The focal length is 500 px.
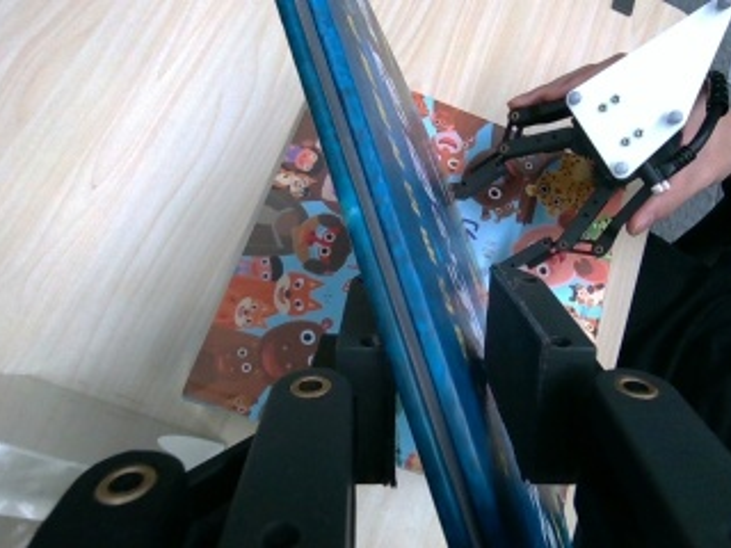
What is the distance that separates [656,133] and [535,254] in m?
0.107

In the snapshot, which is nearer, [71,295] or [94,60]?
[71,295]

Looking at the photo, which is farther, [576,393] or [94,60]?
[94,60]

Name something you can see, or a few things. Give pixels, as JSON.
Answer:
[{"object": "blue book", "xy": [407, 229]}]

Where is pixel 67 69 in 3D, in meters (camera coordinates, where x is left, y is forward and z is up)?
(0.223, 0.387, 0.154)

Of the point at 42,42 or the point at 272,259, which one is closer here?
the point at 272,259

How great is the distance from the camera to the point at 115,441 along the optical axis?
24.0cm

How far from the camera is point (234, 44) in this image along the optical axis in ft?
1.342

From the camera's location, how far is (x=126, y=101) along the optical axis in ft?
1.269

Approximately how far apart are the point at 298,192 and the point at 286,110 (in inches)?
3.51

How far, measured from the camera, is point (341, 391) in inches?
2.77

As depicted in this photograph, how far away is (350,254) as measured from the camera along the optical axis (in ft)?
1.133

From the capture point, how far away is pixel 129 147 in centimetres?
37.9

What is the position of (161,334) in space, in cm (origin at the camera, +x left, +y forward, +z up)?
(14.0, 35.1, -4.2)

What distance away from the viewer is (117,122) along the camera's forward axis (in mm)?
382

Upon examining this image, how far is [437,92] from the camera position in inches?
16.65

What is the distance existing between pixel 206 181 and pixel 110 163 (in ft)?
0.225

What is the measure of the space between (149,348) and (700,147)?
1.172 ft
